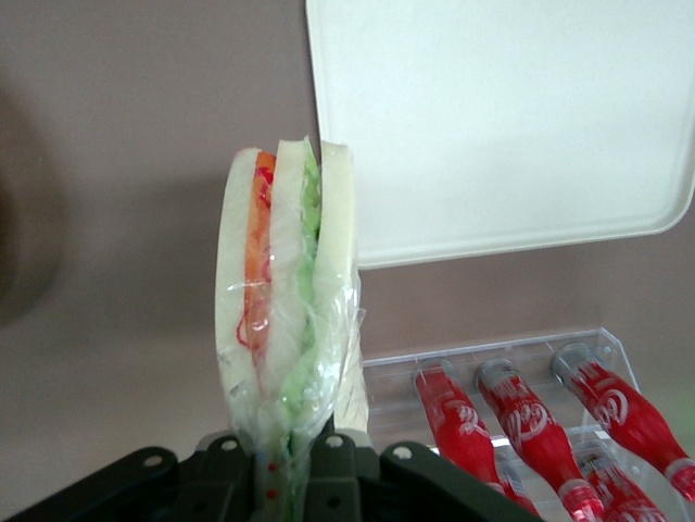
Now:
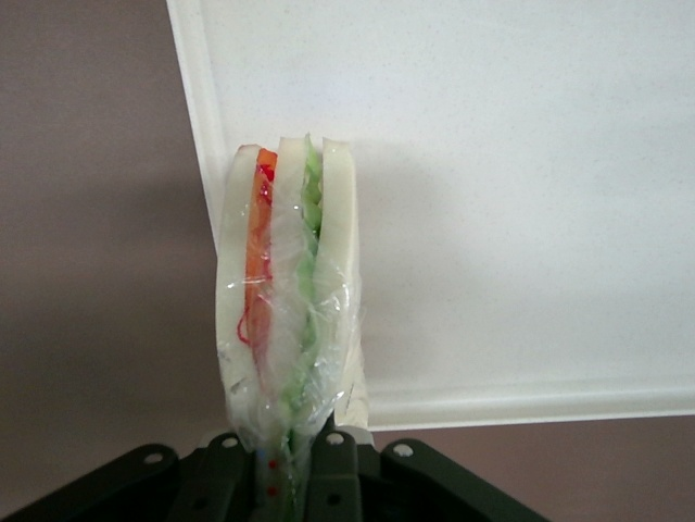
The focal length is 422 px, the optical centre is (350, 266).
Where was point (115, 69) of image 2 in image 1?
[268, 54]
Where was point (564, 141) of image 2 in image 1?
[503, 96]
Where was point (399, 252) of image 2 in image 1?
[419, 159]
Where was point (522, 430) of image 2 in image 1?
[484, 265]
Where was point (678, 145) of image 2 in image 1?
[558, 98]
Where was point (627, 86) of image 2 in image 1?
[533, 68]
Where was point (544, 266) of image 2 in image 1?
[495, 165]
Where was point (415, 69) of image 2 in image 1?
[430, 57]
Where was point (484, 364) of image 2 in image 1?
[464, 224]
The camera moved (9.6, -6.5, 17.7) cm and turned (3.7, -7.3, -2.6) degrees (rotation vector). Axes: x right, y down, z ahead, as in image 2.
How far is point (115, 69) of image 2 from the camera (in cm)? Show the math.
Same point in image 1: (268, 54)
Lens distortion: small
Without the rotation = (268, 54) rotated by (-3.7, 7.3, 2.6) degrees = (333, 88)
Parallax in x = 333 - 115 = 218 px
Pixels from centre = 333 - 350 = -17 px
Depth = (focal length * move right - pixels from centre * move ahead) / parallax = (422 * 9.6 - (-17) * 17.7) / 218 = (4051.2 - (-300.9)) / 218 = 4352.1 / 218 = 20.0 cm
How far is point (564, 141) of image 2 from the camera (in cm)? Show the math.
Same point in image 1: (503, 96)
Lens distortion: small
Without the rotation = (503, 96) rotated by (-3.7, 7.3, 2.6) degrees = (570, 127)
Parallax in y = 127 - 141 = -14 px
Pixels from centre = 127 - 266 = -139 px
Depth = (focal length * move down - pixels from centre * move ahead) / parallax = (422 * (-6.5) - (-139) * 17.7) / (-14) = (-2743 - (-2460.3)) / (-14) = -282.7 / (-14) = 20.2 cm
